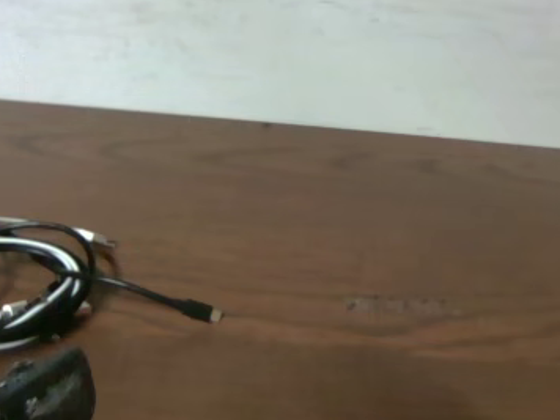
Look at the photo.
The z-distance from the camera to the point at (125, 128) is 23.4 inches.
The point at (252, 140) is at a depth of 22.8 inches.
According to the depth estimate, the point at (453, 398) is 11.3 inches from the camera.
